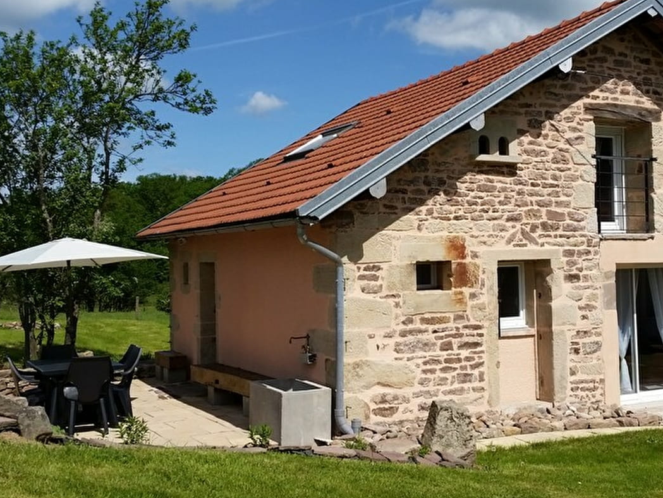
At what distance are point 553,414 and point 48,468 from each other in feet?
19.9

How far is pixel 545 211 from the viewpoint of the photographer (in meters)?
9.83

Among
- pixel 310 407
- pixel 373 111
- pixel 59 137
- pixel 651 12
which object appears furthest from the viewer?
pixel 59 137

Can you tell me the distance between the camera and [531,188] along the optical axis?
9751 mm

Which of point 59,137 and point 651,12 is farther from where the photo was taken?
point 59,137

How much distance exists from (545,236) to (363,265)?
2.60 m

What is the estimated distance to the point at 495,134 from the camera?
9.51 m

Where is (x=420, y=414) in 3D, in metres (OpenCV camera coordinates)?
(1.03, 1.91, 8.96)

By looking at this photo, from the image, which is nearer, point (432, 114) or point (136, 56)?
point (432, 114)

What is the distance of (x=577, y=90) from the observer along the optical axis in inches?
396

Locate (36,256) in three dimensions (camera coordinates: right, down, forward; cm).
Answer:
(-382, 10, 1050)

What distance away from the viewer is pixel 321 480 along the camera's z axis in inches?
245

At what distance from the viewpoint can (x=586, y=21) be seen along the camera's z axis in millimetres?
10085

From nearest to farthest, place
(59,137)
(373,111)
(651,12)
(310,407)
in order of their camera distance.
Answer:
1. (310,407)
2. (651,12)
3. (373,111)
4. (59,137)

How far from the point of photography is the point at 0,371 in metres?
14.2

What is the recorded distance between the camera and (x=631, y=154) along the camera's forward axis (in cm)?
1085

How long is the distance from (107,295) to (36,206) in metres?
2.12

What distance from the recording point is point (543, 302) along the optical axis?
9.90 m

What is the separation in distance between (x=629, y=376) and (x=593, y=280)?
1.76 metres

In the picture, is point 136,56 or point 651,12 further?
point 136,56

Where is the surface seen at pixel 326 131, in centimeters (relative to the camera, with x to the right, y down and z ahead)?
(-8, -196, 1306)

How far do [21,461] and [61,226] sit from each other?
9881mm

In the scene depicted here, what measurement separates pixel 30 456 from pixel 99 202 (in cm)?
990
